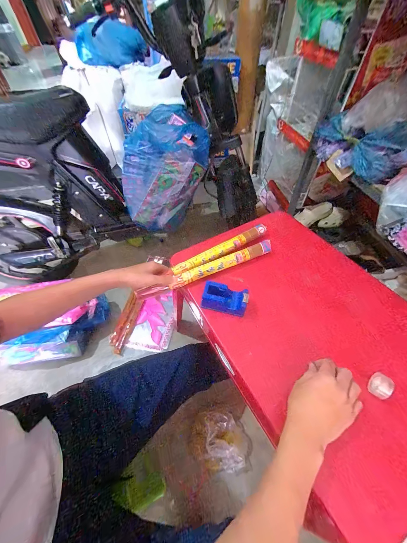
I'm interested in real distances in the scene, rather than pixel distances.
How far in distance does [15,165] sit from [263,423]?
1055 millimetres

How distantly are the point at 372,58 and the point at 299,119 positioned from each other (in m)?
0.508

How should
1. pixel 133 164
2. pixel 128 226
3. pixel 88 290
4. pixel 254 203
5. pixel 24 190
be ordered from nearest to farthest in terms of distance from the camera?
1. pixel 88 290
2. pixel 133 164
3. pixel 128 226
4. pixel 254 203
5. pixel 24 190

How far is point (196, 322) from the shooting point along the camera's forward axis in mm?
969

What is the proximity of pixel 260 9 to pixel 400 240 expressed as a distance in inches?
70.88

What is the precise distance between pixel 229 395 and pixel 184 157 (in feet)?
2.988

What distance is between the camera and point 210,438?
668 millimetres

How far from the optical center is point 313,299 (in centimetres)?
57.9

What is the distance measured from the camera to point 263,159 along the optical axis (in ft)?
5.061

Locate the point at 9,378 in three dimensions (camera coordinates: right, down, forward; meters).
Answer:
(-0.799, 0.440, 0.861)

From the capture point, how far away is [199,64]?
0.798 m

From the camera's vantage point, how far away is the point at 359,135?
2.417 feet

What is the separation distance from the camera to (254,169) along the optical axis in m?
1.734

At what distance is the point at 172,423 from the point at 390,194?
1012 mm

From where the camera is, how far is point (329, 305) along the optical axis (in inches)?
22.09

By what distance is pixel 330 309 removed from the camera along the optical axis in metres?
0.557

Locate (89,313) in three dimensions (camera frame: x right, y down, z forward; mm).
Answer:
(-484, 180, 891)

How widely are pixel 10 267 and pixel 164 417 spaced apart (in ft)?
3.555

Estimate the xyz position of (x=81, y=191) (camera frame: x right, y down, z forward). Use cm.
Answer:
(-49.4, -32.3, 84.8)

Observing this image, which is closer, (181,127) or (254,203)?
(181,127)

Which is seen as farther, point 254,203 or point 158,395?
point 254,203

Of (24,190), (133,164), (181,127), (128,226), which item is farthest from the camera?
(24,190)

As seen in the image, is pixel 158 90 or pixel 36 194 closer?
pixel 158 90
